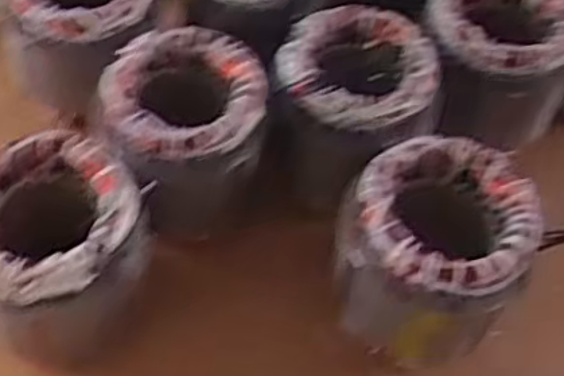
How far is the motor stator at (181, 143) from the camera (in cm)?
71.9
